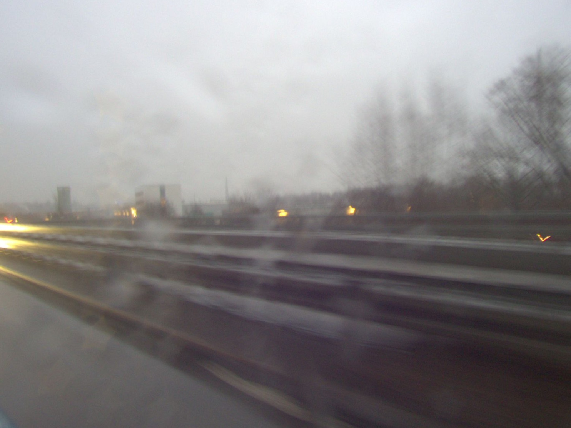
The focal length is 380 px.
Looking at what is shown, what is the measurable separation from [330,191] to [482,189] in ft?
26.8

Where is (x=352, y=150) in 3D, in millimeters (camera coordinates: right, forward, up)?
(4340, 24636, 3983)

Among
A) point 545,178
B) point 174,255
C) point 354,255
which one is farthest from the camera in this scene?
point 545,178

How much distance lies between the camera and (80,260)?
8.44 meters

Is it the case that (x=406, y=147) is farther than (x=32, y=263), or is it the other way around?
(x=406, y=147)

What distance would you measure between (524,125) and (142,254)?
102 ft

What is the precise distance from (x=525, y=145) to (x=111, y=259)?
31.5 m

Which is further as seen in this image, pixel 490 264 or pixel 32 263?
pixel 32 263

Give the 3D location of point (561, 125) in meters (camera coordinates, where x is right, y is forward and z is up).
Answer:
(20.06, 27.70, 6.26)

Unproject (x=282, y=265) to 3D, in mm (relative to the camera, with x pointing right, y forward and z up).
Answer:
(-78, 10599, -1391)

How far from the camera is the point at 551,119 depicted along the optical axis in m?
28.2

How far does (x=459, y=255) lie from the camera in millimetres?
3113

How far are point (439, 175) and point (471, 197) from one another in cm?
242

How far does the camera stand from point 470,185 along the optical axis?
67.9ft

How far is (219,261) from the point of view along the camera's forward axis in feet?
39.6

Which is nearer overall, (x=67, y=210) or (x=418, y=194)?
(x=418, y=194)

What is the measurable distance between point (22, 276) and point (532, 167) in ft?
121

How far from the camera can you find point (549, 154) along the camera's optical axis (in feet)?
106

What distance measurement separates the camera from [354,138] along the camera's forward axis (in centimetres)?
2278

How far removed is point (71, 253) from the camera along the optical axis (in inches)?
345

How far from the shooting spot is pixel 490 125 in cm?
1978

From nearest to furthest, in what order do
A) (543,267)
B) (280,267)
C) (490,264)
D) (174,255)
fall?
1. (543,267)
2. (490,264)
3. (174,255)
4. (280,267)

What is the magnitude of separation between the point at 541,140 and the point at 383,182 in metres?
16.6
